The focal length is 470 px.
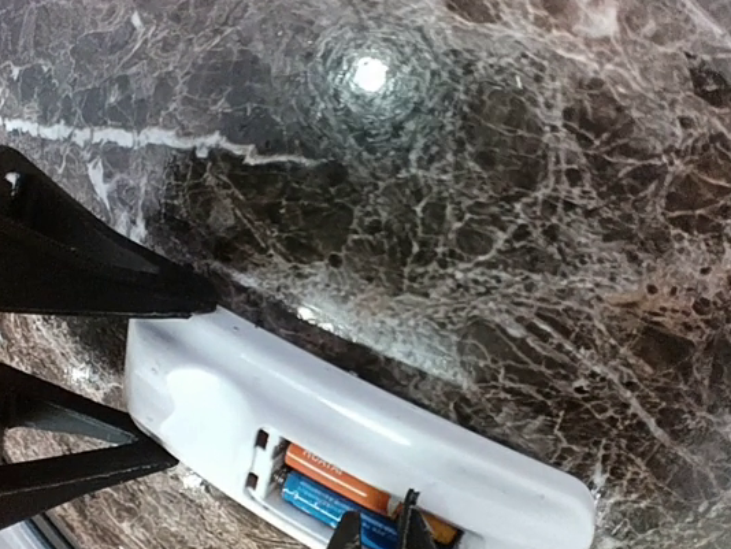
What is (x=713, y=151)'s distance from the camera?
2.95 inches

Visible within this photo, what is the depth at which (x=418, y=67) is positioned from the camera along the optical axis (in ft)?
0.317

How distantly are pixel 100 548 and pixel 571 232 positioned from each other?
0.254 metres

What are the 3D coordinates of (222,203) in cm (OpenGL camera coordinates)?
(-3.9, 1.9, -12.2)

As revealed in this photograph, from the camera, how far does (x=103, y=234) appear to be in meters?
0.109

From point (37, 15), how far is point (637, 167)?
23.4 centimetres

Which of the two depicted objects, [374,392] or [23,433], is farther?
[23,433]

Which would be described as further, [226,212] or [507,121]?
[226,212]

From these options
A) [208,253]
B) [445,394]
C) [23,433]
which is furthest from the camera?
[23,433]

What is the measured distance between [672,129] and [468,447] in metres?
0.079

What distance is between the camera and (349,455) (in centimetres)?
9.5

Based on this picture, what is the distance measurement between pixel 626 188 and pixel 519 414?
0.054 m

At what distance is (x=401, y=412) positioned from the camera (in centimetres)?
9.8

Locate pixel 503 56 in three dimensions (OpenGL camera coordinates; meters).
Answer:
(0.029, 0.046, -0.089)

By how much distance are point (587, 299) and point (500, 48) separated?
5.6cm

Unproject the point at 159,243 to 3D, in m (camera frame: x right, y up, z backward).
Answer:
(-0.063, 0.010, -0.133)

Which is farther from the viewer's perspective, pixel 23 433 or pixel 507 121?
pixel 23 433

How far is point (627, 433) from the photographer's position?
89mm

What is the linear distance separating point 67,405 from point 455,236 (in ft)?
0.426

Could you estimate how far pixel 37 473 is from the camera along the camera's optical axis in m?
0.098

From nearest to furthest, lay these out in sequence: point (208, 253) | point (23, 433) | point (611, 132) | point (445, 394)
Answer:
point (611, 132), point (445, 394), point (208, 253), point (23, 433)

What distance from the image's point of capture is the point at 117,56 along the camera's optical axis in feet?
0.437

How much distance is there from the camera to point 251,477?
0.106m
